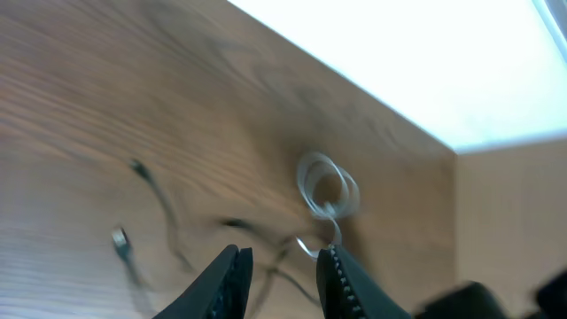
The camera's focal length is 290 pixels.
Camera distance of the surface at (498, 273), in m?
0.807
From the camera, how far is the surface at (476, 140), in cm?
90.7
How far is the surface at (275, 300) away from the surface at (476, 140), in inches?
31.8
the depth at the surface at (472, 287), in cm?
19.0
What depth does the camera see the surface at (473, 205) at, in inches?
35.7
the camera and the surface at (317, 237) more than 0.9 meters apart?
No
